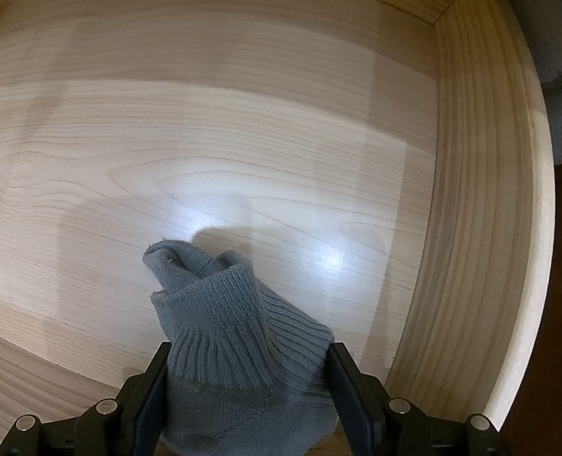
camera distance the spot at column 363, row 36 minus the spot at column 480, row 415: 0.059 m
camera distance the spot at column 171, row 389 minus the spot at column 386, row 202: -0.037 m
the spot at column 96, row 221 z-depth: 0.100 m
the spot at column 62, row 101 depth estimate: 0.098 m
